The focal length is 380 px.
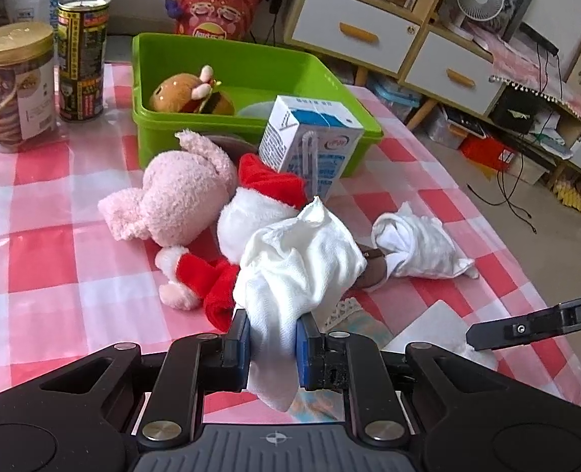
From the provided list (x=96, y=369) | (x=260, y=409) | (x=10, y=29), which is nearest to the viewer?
(x=96, y=369)

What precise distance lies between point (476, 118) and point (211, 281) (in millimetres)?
1398

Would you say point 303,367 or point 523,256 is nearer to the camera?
point 303,367

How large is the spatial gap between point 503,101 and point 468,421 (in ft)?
4.663

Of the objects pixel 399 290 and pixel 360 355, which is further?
pixel 399 290

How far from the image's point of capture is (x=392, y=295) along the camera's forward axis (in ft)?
1.043

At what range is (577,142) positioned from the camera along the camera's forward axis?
127.9 centimetres

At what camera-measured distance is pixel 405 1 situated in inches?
40.31

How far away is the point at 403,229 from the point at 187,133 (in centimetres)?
19.5

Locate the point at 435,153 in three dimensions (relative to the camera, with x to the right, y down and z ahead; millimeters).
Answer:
(532, -300, 1290)

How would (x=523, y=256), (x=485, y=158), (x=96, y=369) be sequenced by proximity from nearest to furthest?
(x=96, y=369)
(x=523, y=256)
(x=485, y=158)

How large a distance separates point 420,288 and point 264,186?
18.8 cm

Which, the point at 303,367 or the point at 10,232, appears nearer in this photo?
the point at 303,367

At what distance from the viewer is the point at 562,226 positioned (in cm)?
136.6

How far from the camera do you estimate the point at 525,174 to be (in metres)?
1.404

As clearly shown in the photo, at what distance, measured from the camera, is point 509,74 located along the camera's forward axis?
108.5 centimetres

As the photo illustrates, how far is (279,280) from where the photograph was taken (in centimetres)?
14.8

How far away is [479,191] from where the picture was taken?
1224 millimetres

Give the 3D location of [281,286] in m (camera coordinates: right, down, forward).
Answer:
(-0.003, 0.019, 0.145)

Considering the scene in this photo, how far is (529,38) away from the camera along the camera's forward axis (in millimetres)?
1204

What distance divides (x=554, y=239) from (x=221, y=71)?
1410 millimetres

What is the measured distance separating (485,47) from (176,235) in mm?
1337

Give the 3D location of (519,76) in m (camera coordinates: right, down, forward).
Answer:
(0.829, -0.569, 1.091)
